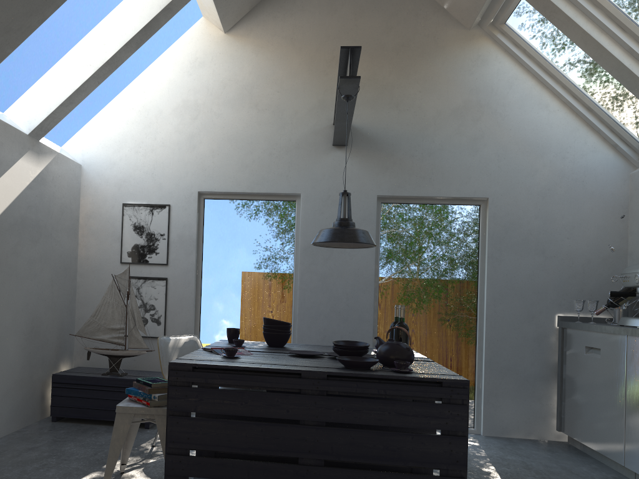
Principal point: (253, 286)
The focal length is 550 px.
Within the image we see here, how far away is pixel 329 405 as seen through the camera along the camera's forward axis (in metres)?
2.72

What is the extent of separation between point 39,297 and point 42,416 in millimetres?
1045

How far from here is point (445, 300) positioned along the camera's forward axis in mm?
4989

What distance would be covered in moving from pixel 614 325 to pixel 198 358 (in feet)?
10.5

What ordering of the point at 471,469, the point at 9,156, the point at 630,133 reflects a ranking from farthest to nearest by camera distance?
the point at 630,133
the point at 9,156
the point at 471,469

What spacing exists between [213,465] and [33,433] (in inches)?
84.7

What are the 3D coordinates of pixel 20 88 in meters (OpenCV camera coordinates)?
(-5.22, -4.51, 12.43)

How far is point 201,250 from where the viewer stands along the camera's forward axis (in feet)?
17.2

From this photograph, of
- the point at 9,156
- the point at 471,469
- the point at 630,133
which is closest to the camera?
the point at 471,469

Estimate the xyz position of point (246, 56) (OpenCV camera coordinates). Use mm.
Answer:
(-33, -2179, 5177)

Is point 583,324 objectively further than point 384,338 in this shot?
No

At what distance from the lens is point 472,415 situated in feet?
16.2

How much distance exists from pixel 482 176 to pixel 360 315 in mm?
1665

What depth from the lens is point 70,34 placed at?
40.0 ft

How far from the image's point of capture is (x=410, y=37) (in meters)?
5.00

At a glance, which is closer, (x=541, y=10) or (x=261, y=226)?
(x=541, y=10)

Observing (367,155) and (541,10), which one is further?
(367,155)

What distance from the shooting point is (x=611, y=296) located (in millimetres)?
4103

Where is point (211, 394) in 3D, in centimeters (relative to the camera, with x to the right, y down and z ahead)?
(-21, 55, 279)

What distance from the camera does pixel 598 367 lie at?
13.5 ft

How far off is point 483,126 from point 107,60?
329 centimetres

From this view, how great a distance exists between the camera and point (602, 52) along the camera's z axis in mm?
3911

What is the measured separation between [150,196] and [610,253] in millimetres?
4169
